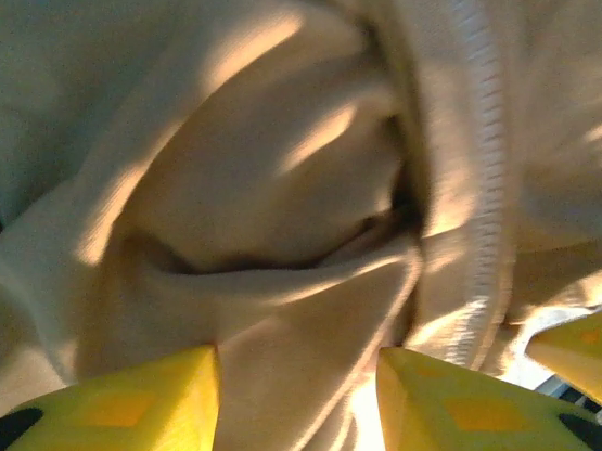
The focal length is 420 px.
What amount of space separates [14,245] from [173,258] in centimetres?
2.7

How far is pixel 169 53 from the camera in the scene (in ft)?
0.237

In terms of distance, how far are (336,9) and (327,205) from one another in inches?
1.47

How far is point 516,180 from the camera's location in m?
0.095

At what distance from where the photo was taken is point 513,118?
0.085 m

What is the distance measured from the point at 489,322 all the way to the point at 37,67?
0.398 feet

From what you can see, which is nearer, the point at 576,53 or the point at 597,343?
the point at 576,53

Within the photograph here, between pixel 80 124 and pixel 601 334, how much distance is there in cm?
13.4

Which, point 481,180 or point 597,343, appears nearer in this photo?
point 481,180

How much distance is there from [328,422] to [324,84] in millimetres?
81

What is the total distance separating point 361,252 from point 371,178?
1.6cm

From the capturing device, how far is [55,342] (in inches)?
3.04

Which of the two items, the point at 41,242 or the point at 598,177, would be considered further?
the point at 598,177

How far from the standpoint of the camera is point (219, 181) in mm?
77

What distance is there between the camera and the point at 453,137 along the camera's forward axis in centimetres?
8.2

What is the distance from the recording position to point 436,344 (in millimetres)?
119

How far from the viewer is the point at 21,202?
0.080 m

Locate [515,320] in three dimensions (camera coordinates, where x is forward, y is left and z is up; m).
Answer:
(0.132, -0.066, -0.029)

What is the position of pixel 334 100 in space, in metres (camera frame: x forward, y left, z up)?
(0.079, -0.006, 0.024)

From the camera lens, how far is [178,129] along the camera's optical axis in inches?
2.90

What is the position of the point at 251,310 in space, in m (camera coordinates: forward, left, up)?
(0.086, 0.010, -0.017)
